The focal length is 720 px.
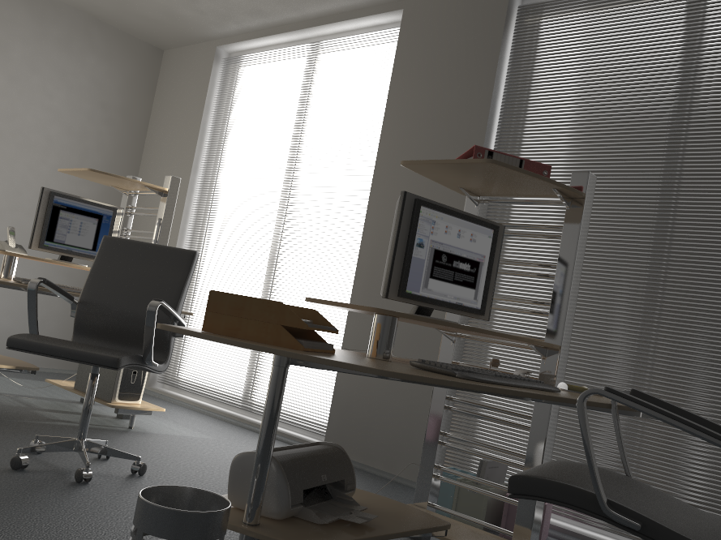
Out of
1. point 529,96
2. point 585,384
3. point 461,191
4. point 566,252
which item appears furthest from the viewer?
point 529,96

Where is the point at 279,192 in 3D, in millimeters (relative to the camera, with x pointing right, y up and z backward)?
(-602, 574, -5350)

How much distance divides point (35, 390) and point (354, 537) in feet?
12.6

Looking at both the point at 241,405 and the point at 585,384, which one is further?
the point at 241,405

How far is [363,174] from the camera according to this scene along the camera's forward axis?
4.96 metres

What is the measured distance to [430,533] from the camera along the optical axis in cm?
214

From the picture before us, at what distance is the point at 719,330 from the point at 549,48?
1.82 metres

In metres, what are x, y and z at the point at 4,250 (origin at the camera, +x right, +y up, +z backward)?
(-2.03, 0.11, -4.12)

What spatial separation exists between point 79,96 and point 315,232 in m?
2.57

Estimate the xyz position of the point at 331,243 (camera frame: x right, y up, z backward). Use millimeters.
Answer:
(-204, 184, -5040)

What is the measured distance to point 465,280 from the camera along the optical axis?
264 centimetres

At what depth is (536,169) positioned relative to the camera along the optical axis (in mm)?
2676

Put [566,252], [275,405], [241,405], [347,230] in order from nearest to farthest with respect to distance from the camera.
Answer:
[275,405], [566,252], [347,230], [241,405]

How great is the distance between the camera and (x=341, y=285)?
490 cm

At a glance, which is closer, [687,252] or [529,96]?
[687,252]

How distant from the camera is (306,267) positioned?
5.16 metres

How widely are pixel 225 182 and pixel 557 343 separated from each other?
3.88 metres

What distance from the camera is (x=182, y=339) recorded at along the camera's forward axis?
5.75 m

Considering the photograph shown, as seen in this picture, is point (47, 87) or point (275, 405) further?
point (47, 87)

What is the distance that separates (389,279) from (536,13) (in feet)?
8.03

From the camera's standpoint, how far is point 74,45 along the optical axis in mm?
5978

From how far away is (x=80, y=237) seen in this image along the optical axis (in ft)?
14.6

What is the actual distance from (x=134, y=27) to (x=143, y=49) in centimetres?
30
